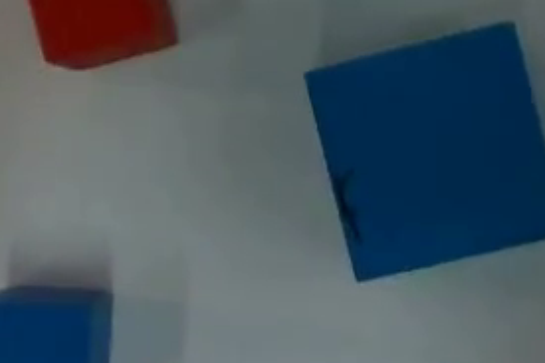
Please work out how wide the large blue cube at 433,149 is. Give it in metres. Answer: 0.048 m
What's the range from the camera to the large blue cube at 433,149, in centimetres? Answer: 26.8 cm
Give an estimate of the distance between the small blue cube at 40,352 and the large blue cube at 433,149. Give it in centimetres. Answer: 10.9 cm
